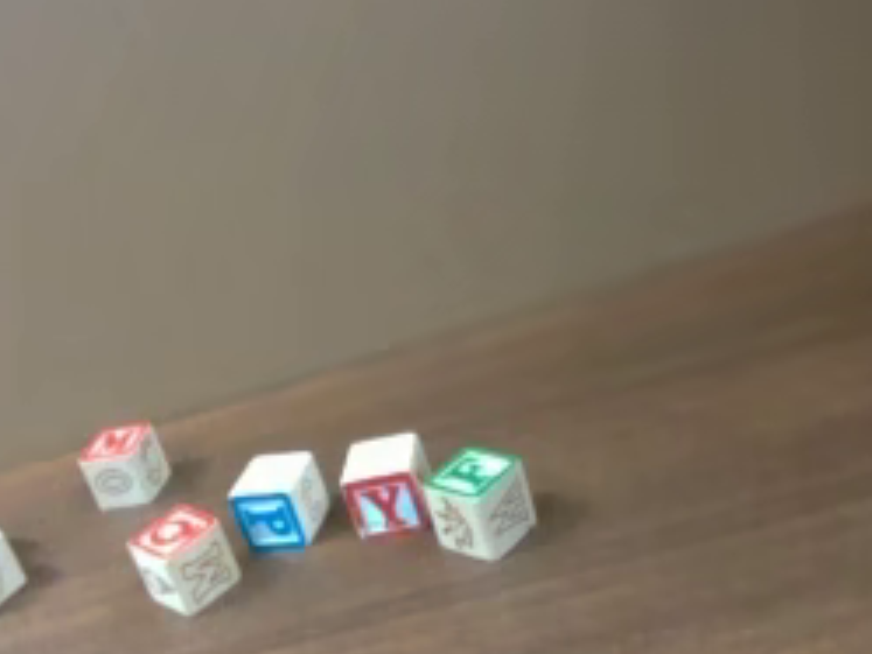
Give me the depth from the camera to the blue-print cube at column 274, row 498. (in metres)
About 0.474 metres from the camera.

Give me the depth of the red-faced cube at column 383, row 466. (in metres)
About 0.463 metres from the camera.

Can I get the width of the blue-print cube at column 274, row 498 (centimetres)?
The blue-print cube at column 274, row 498: about 4.0 centimetres.

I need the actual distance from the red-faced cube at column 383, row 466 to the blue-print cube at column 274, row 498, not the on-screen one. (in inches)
Somewhere around 1.9 inches.

